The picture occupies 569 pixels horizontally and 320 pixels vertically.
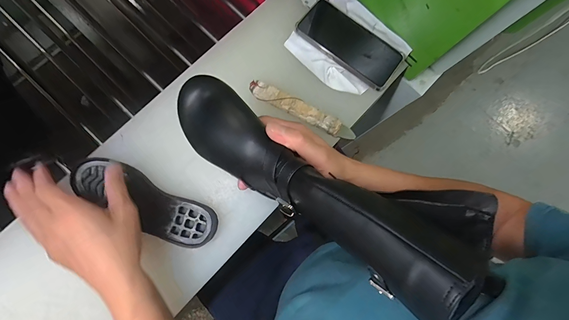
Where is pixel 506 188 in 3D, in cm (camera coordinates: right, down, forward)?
(113.3, 14.5, 149.7)

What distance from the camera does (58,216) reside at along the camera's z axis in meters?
0.305

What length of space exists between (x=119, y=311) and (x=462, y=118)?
55.93 inches

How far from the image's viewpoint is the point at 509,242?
0.360 metres

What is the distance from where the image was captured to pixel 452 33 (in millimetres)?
381

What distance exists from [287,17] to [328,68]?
0.119m

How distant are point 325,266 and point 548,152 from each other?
1.519 meters

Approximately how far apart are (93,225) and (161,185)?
0.358 ft

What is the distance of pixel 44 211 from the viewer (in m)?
0.314

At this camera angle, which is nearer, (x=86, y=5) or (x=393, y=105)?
(x=393, y=105)

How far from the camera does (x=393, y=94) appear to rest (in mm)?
546

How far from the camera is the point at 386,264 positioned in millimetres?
206

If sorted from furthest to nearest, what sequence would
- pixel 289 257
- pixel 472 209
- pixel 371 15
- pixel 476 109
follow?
1. pixel 476 109
2. pixel 289 257
3. pixel 371 15
4. pixel 472 209

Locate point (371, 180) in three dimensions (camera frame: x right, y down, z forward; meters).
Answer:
(0.109, 0.025, 0.367)

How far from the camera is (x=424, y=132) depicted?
133.2cm

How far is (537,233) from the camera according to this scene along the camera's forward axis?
285 millimetres

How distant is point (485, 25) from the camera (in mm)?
385

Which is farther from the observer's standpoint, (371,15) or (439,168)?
(439,168)

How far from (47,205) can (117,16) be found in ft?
1.966

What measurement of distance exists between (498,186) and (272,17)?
1551 millimetres

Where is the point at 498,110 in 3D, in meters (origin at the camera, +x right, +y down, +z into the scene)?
(0.969, -0.223, 1.328)

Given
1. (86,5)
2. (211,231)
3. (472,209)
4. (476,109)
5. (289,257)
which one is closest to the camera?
(472,209)

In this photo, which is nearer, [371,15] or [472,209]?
[472,209]
